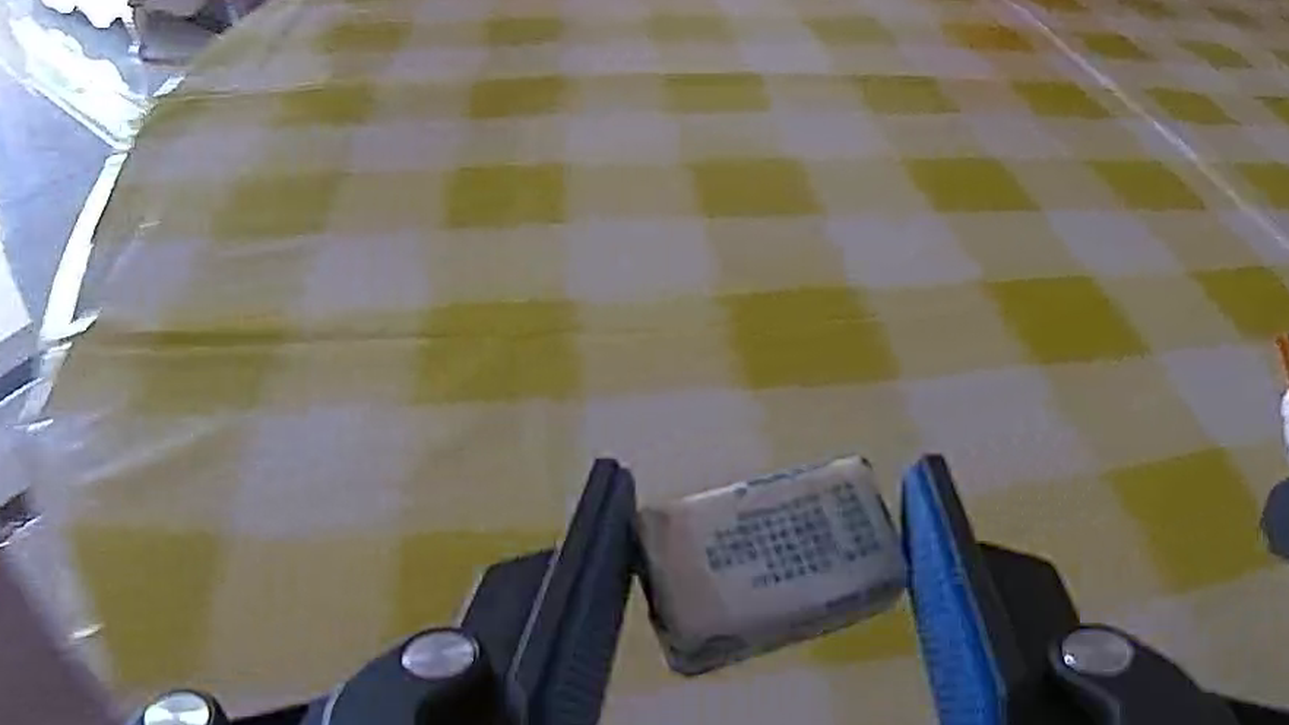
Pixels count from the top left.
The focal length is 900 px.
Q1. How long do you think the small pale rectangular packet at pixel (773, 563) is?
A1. around 0.034 metres

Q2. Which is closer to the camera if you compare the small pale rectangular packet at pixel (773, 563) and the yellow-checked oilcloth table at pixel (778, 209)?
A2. the small pale rectangular packet

